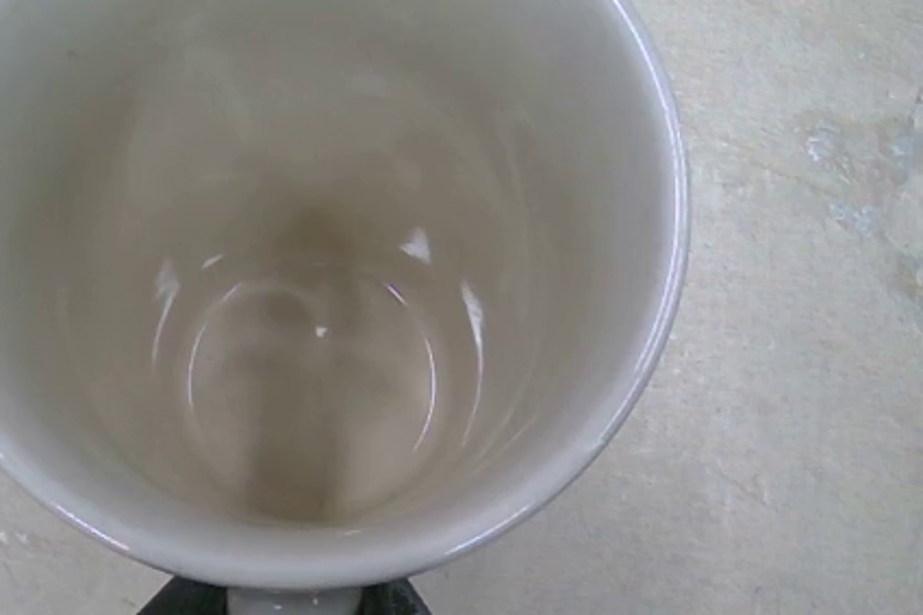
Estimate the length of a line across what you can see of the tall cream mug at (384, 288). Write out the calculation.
Physical size ≈ 8.4 cm
Edges: (29, 490), (675, 124)
Apparent size = √((675 - 29)² + (490 - 124)²) = 742 px
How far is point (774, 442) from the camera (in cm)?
25.2
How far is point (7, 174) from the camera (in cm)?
12.1
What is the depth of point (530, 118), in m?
0.13
